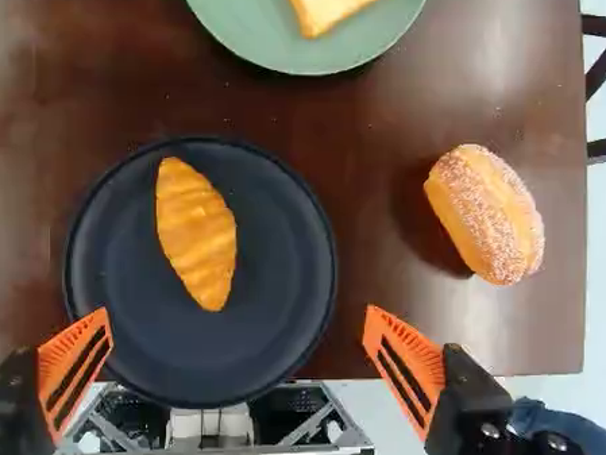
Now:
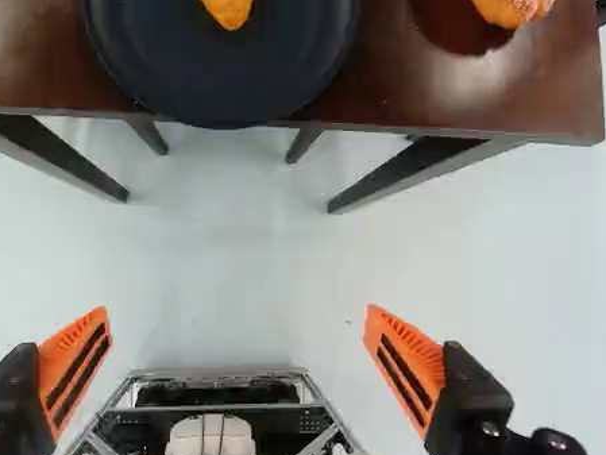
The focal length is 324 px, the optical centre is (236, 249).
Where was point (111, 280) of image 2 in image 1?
hidden
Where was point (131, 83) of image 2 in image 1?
[116, 364]
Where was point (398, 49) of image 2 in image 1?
[380, 300]
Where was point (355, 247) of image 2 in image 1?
hidden
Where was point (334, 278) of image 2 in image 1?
hidden
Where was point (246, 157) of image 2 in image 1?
hidden
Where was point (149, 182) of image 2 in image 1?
hidden
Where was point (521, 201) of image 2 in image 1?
hidden
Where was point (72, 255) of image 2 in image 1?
hidden
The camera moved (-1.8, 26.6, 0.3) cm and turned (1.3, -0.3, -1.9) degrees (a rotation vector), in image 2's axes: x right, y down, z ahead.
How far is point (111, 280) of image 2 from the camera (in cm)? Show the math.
In image 1: hidden, so can't triangulate
Depth ≈ 100.9 cm
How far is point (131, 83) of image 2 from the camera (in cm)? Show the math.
In image 1: (116, 364)
Lens distortion: small
Corrected for the turn = (116, 364) rotated by (-1.3, 0.3, 1.9) degrees = (113, 368)
Shift in y = 368 - 83 = 285 px
Pixels from centre = 368 - 249 = 119 px
Depth = (focal length * move down - pixels from centre * move ahead) / shift = (324 * 26.6 - 119 * 0.3) / 285 = (8618.4 - 35.7) / 285 = 8582.7 / 285 = 30.1 cm
